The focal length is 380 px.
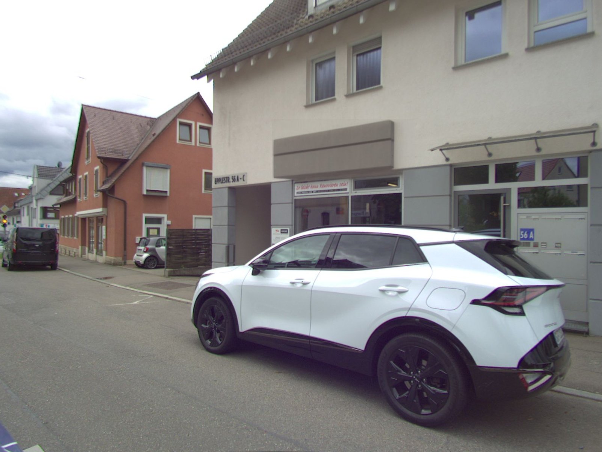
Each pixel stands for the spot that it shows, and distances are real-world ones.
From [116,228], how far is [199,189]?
5.24 m

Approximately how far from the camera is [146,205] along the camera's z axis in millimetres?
20116

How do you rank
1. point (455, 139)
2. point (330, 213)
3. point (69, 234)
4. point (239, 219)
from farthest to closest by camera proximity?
point (69, 234), point (330, 213), point (239, 219), point (455, 139)

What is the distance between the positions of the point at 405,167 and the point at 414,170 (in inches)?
9.1

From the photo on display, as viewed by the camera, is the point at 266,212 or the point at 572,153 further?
the point at 266,212

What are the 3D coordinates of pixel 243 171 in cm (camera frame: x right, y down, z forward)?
(-164, -149, 1056)

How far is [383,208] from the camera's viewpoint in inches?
1029

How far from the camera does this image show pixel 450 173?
718 centimetres

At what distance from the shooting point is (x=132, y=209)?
64.3 ft

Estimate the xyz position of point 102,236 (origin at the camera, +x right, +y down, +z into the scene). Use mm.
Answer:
(-11670, 609, 21406)

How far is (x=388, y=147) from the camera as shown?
776 cm

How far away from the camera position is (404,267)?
3.37 metres

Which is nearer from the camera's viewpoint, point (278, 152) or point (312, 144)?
point (312, 144)

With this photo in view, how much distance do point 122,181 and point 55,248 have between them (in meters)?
4.55

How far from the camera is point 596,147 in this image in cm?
601

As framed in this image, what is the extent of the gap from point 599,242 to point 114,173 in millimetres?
21017

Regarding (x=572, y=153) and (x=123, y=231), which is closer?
(x=572, y=153)

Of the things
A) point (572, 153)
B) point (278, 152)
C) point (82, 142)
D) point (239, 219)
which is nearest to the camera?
point (572, 153)

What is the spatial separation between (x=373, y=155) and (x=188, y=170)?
16104mm

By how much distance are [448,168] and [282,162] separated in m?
4.11

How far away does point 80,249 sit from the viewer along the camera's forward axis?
83.3 feet

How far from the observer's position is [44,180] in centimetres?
4440

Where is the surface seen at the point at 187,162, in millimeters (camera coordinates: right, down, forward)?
(-6674, -3607, 21728)
